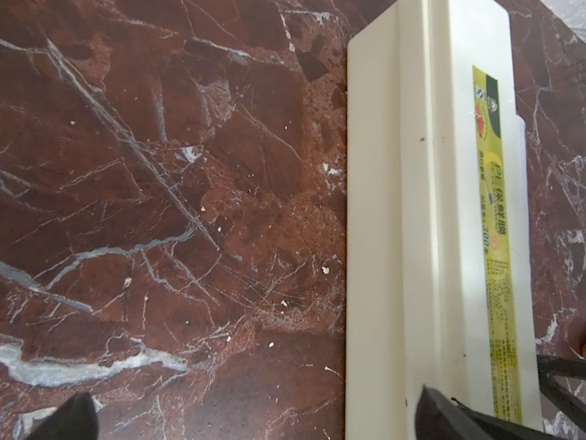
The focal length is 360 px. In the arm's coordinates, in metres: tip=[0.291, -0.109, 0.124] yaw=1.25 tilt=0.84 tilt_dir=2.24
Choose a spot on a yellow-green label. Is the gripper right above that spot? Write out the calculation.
Yellow-green label: pixel (485, 84)
Going straight down, the gripper lands at: (142, 348)
Gap right in the picture ≈ 0.187 m
Gap up in the picture ≈ 0.148 m
Picture right, in the arm's axes = (cos(yaw), sin(yaw)) = (cos(1.25), sin(1.25)) = (0.315, 0.949)
Picture up, in the arm's axes = (-sin(yaw), cos(yaw)) = (-0.949, 0.315)
Move = gap right × picture right + gap up × picture up = 0.187 × (0.315, 0.949) + 0.148 × (-0.949, 0.315) = (-0.082, 0.224) m
Goal = tip + move = (0.291, -0.109) + (-0.082, 0.224) = (0.209, 0.115) m
Length of the move = √((-0.082)² + 0.224²) = 0.239 m
Lined up (within 0.02 m)? 0.239 ≥ 0.02, so no
